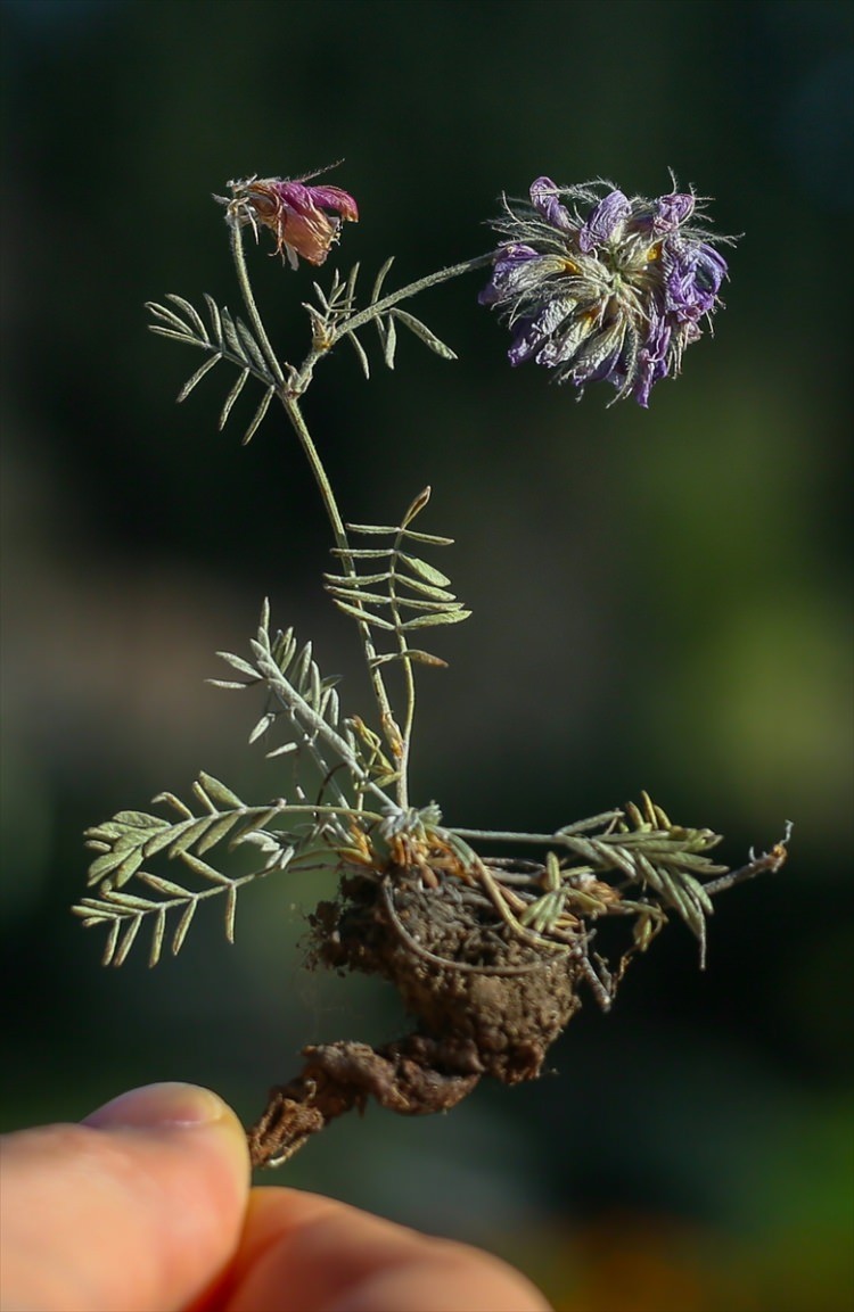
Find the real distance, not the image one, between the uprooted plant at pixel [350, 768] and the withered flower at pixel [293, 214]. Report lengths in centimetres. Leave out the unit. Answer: 5.0
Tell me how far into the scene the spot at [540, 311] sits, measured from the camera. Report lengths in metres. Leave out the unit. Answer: 0.187
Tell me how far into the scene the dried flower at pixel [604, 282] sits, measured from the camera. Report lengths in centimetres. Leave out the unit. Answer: 18.8
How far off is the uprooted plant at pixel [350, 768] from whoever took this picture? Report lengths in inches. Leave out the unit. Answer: 7.5
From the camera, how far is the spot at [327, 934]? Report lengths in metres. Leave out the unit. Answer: 0.189
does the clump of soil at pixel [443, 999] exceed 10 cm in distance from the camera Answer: Yes.
